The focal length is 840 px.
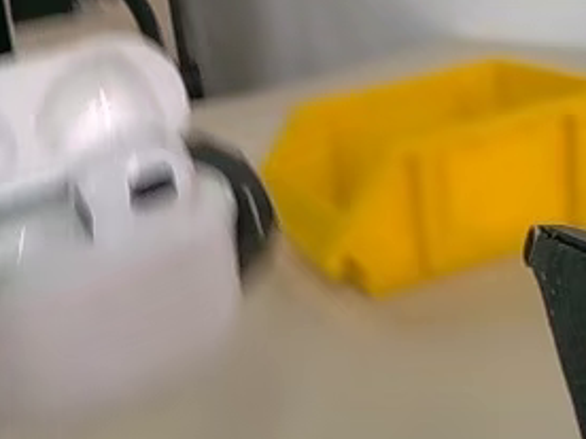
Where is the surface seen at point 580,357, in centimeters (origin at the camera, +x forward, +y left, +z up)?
(9.6, -3.1, -1.5)

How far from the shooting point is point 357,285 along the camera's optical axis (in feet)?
1.438

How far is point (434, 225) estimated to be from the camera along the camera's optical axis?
16.71 inches

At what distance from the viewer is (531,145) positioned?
0.435m

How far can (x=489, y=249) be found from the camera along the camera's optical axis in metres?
0.445

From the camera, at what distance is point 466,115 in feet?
1.789

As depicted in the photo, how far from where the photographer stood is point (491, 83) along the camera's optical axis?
54.7 centimetres

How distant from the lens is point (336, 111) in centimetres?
50.8

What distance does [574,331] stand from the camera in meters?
0.097

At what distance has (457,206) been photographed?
42.7 centimetres
